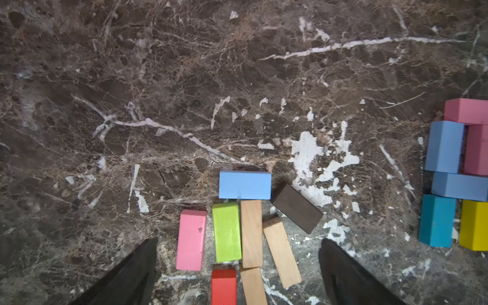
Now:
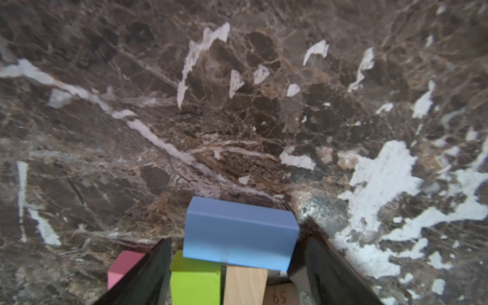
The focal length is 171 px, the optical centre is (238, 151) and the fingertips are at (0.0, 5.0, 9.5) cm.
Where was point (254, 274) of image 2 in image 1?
[255, 203]
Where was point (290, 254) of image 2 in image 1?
[270, 191]
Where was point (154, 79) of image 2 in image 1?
[201, 119]
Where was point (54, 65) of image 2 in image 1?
[160, 119]
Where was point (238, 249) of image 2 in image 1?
[245, 191]
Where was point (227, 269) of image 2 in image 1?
[241, 203]
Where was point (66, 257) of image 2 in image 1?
[150, 220]
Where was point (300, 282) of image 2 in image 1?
[278, 207]
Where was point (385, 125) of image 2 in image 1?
[298, 125]
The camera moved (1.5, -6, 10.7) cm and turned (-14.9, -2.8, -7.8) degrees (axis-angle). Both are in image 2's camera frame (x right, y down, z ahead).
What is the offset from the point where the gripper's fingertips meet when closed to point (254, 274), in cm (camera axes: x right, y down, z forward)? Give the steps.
Same point in image 1: (255, 203)
Lens distortion: small
Without the rotation = (255, 203) rotated by (14.9, 2.8, 7.8) degrees = (259, 160)
Disparity in y = 160 - 274 = -114 px
Pixels from centre = 160 - 151 = 9 px
Depth = (focal length · move down - pixels from centre · move ahead) / disparity = (171 · (-6) - 9 · 10.7) / (-114) = (-1026 - 96.3) / (-114) = -1122.3 / (-114) = 9.8 cm
Right of the camera ≈ 0.9 cm
Down from the camera ≈ 6.6 cm
From the fingertips = (right, down, depth) - fingertips = (0.9, 6.6, 9.8) - (0.0, 5.0, 9.5) = (0.9, 1.6, 0.3) cm
Would closing now pinch that exact spot? maybe
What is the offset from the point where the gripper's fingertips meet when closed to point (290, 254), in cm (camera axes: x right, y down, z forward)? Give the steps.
Same point in image 1: (270, 191)
Lens distortion: small
Without the rotation = (270, 191) rotated by (14.9, 2.8, 7.8) degrees = (275, 151)
Disparity in y = 151 - 254 = -103 px
Pixels from centre = 151 - 151 = 0 px
Depth = (focal length · move down - pixels from centre · move ahead) / disparity = (171 · (-6) - 0 · 10.7) / (-103) = (-1026 - 0) / (-103) = -1026 / (-103) = 10.0 cm
Right of the camera ≈ 3.0 cm
Down from the camera ≈ 5.6 cm
From the fingertips = (right, down, depth) - fingertips = (3.0, 5.6, 10.0) - (0.0, 5.0, 9.5) = (3.0, 0.6, 0.5) cm
Would closing now pinch that exact spot? maybe
